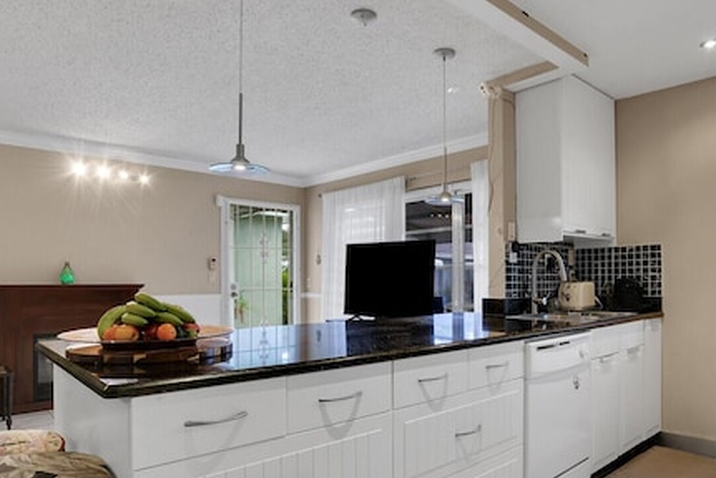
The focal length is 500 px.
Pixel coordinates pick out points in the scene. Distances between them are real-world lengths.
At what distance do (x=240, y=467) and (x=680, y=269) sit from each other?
3.02 meters

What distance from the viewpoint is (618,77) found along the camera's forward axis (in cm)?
310

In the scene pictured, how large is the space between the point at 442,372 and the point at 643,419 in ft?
6.48

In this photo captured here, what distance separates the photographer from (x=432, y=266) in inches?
141

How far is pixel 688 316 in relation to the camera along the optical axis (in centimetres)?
298

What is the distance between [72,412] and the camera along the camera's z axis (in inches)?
64.0

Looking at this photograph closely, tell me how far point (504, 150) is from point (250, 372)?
8.06 ft

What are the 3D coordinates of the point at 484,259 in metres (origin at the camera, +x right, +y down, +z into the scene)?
(1.17, 0.19, 4.46)

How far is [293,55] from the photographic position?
3.11 m

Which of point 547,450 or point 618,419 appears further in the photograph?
point 618,419

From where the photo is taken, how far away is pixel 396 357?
1563mm

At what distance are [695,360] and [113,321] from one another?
3221 mm

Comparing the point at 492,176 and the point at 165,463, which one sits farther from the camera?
the point at 492,176

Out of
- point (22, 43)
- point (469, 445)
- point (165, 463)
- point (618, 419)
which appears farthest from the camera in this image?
point (22, 43)

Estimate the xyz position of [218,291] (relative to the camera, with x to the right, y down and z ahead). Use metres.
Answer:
(-1.59, 0.63, 6.06)

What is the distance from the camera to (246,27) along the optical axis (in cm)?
280

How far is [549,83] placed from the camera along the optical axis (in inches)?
121

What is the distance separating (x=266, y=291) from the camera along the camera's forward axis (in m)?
6.52

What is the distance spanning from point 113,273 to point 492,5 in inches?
181

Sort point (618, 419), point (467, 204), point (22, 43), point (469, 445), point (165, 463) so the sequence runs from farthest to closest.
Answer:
point (467, 204) → point (22, 43) → point (618, 419) → point (469, 445) → point (165, 463)

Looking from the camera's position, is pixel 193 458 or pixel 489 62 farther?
pixel 489 62

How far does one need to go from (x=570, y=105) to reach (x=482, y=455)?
2257mm

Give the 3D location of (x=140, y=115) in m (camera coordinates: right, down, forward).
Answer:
(-1.70, -0.97, 4.33)
